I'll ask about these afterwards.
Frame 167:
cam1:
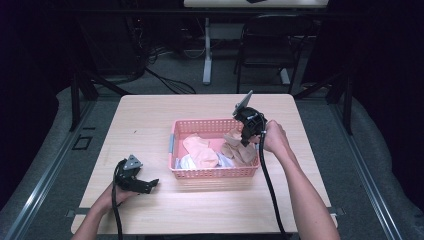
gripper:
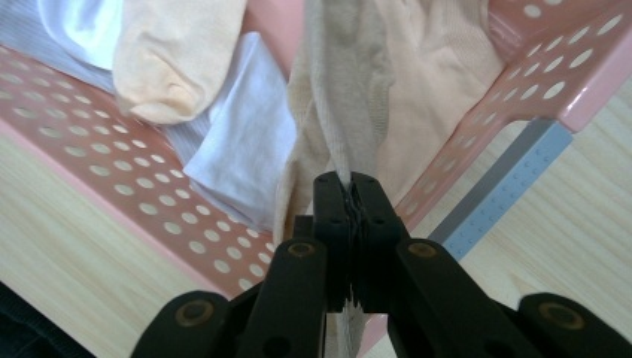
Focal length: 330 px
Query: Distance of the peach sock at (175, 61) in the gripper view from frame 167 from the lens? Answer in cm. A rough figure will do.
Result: 18 centimetres
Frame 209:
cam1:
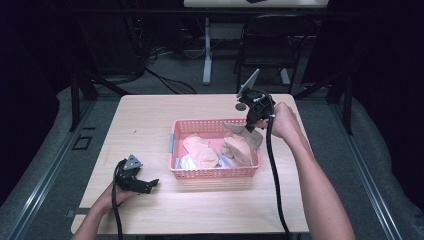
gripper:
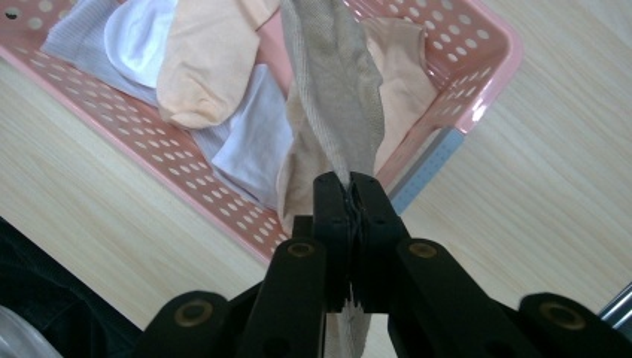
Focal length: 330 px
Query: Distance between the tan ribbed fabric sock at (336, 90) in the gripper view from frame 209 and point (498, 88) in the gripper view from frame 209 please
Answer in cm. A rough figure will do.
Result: 11 centimetres
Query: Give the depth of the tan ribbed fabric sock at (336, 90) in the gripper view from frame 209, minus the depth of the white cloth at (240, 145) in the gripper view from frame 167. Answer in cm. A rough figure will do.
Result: -4 centimetres
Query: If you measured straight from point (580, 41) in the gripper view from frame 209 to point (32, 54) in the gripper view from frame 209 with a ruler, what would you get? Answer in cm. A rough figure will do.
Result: 43 centimetres
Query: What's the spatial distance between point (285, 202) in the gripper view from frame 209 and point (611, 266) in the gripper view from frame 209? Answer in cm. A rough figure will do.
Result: 30 centimetres
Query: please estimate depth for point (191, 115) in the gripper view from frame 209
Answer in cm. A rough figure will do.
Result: 26 centimetres
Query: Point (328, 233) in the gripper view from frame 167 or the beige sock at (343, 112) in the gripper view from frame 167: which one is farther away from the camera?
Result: the beige sock at (343, 112) in the gripper view from frame 167
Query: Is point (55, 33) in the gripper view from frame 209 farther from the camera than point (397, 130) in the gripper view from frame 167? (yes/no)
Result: yes
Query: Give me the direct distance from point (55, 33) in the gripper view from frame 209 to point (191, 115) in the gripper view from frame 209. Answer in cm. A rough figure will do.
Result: 12 centimetres
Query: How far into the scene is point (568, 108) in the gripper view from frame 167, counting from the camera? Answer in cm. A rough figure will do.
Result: 12 centimetres
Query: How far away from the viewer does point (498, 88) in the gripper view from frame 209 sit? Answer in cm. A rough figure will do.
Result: 20 centimetres
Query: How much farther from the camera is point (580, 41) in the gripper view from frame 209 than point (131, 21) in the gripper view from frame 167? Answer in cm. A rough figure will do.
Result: 8 centimetres
